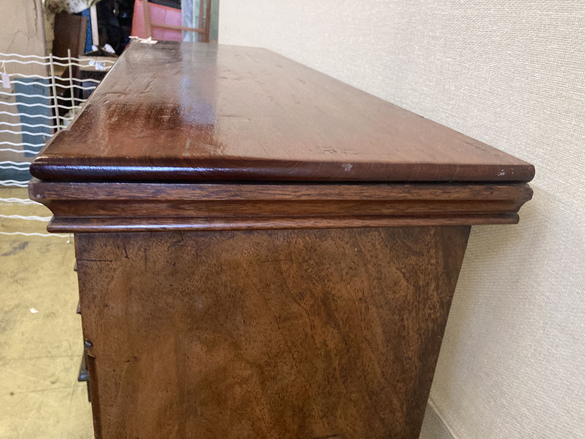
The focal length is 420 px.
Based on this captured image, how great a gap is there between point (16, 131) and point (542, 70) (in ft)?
8.37

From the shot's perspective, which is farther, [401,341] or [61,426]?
[61,426]

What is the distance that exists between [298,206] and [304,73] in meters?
0.68

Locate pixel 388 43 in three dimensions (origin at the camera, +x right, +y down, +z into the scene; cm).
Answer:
(17, -32, 76)

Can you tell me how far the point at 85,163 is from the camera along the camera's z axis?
0.97ft

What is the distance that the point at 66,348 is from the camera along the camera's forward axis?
49.3 inches

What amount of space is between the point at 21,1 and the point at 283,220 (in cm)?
261

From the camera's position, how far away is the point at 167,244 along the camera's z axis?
0.37m

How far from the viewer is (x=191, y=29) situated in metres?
3.47

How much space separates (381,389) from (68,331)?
1164 mm

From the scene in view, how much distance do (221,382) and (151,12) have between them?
4.02 m

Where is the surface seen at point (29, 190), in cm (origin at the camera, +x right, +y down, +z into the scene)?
(-19, -2, 30)

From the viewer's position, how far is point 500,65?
1.64 feet

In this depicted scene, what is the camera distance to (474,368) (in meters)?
0.55

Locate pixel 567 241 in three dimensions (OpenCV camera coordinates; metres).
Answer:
(0.27, 0.02, 0.42)

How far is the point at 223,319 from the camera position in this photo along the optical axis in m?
0.42

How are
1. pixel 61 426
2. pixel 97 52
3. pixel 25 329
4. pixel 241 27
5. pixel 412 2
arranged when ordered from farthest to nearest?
pixel 97 52
pixel 241 27
pixel 25 329
pixel 61 426
pixel 412 2

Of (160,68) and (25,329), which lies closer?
(160,68)

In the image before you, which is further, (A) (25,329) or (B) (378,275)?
(A) (25,329)

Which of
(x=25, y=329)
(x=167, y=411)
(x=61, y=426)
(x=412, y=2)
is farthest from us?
(x=25, y=329)

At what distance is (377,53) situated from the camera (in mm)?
804

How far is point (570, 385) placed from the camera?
412mm

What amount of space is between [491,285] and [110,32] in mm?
4268
